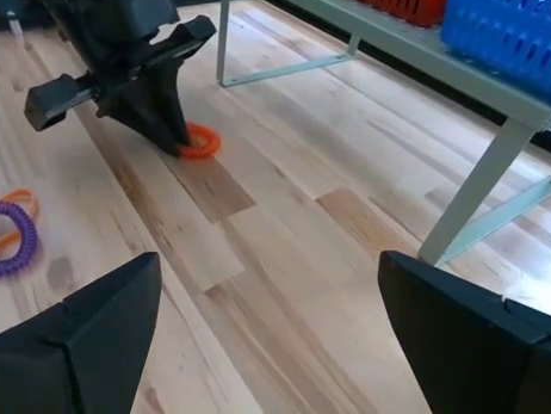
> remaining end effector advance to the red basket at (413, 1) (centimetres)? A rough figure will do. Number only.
18
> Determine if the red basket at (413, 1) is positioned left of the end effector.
No
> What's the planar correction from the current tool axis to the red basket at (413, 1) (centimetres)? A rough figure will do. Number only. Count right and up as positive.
10, 9
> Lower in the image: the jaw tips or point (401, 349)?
Point (401, 349)
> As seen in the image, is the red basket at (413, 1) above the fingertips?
Yes
